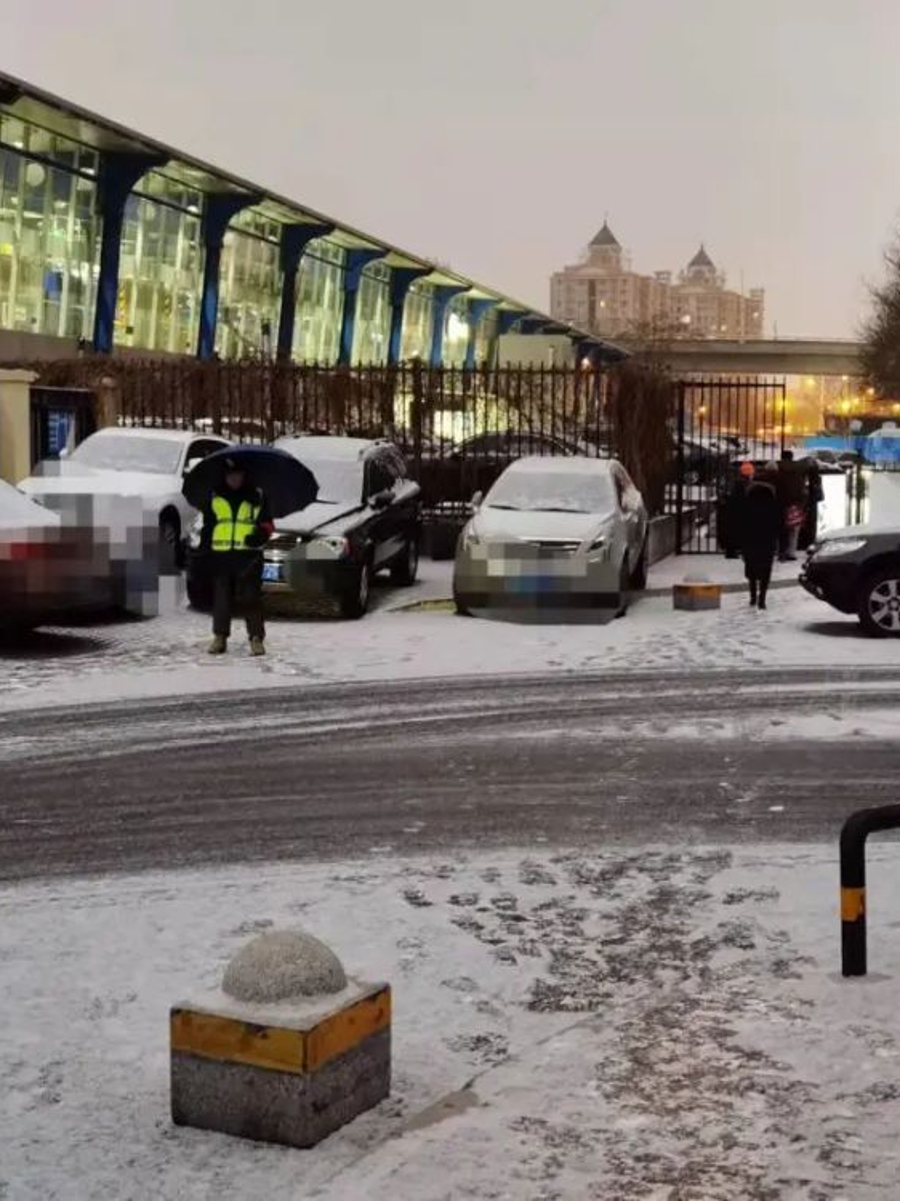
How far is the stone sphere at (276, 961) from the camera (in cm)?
487.5
